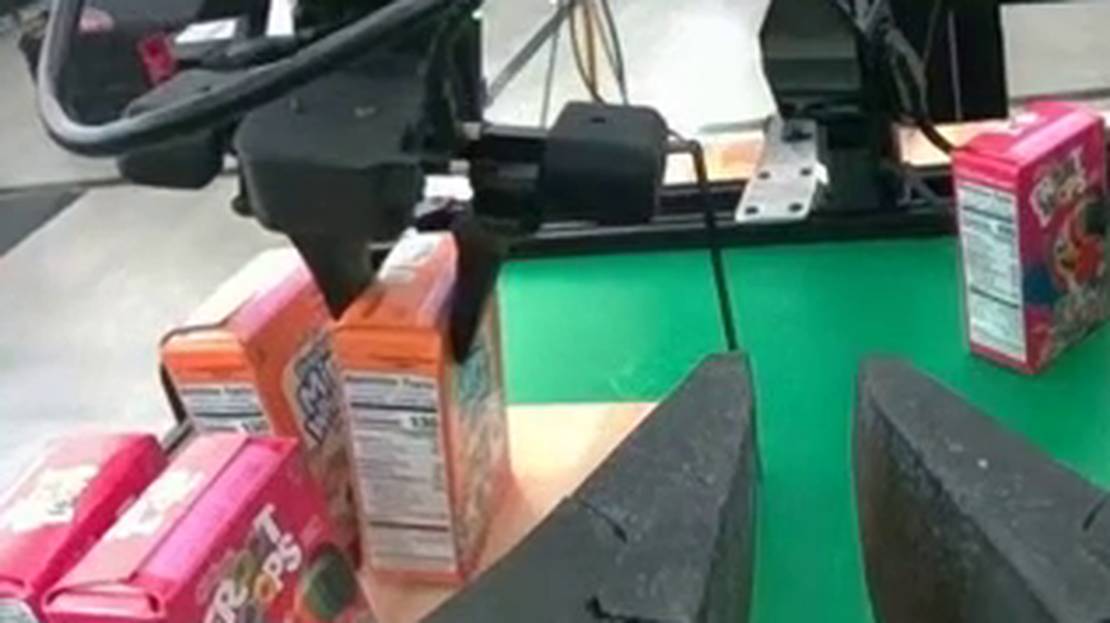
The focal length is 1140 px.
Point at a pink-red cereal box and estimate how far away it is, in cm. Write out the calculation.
Location: (1034, 162)
Endpoints: (1028, 106), (1035, 369)
Apparent size = √((1035 - 1028)² + (369 - 106)²) = 263 px
True size ≈ 13.6 cm
Distance from the camera = focal length · true size / apparent size = 1140 · 13.6 / 263 = 59.0 cm
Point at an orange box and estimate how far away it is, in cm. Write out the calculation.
Location: (250, 362)
Endpoints: (217, 292), (356, 535)
Apparent size = √((356 - 217)² + (535 - 292)²) = 280 px
True size ≈ 11.3 cm
Distance from the camera = focal length · true size / apparent size = 1140 · 11.3 / 280 = 46.0 cm
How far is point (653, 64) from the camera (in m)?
3.586
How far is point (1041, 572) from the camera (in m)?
0.065
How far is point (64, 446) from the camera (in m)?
0.371
